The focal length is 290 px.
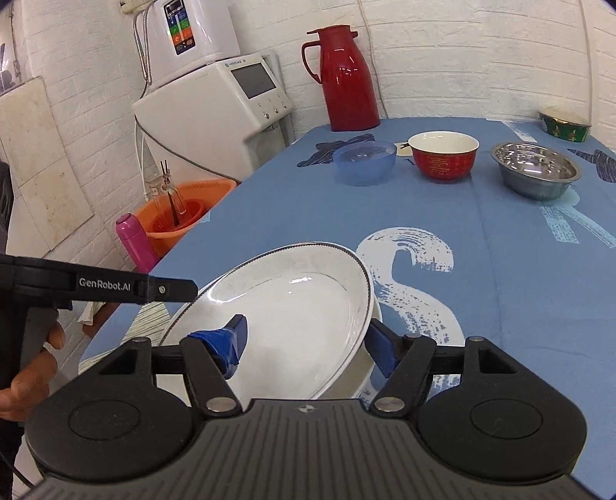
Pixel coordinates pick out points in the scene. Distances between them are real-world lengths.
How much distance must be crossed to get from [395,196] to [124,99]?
3.292 feet

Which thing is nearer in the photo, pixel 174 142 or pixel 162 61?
pixel 162 61

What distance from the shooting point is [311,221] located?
0.38 metres

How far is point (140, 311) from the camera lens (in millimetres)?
307

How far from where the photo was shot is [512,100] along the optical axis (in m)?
0.57

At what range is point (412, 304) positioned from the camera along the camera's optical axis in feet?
0.76

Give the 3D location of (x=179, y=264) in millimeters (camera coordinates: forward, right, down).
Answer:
(368, -180, 18)

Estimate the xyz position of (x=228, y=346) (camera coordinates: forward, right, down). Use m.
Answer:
(0.101, -0.030, 0.035)

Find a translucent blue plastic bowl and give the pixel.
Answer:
(364,162)

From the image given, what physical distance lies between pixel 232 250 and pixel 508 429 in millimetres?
357

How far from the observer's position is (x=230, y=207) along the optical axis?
1.552ft

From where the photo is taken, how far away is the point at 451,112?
0.67 m

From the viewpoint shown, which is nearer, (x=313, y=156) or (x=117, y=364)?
(x=117, y=364)

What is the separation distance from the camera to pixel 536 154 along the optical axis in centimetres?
31.9

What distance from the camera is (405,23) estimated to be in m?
0.55

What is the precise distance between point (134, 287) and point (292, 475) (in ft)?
0.47

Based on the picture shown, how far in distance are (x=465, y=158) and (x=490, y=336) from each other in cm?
25.5

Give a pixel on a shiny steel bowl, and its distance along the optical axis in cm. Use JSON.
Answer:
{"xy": [536, 169], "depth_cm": 32.0}
